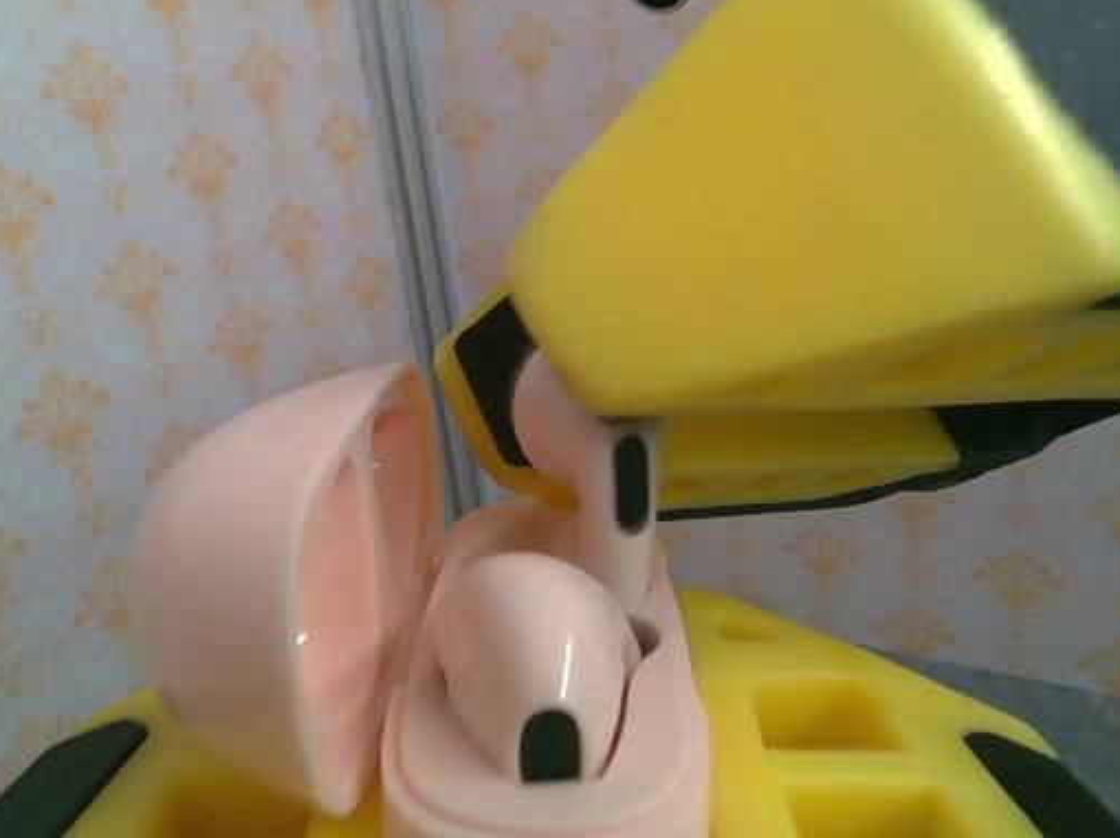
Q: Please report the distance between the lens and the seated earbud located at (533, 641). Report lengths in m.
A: 0.057 metres
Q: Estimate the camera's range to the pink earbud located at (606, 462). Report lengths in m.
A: 0.064 metres
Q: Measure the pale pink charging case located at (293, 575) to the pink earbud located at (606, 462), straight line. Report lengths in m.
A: 0.023 metres
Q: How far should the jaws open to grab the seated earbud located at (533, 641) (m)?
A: 0.014 metres
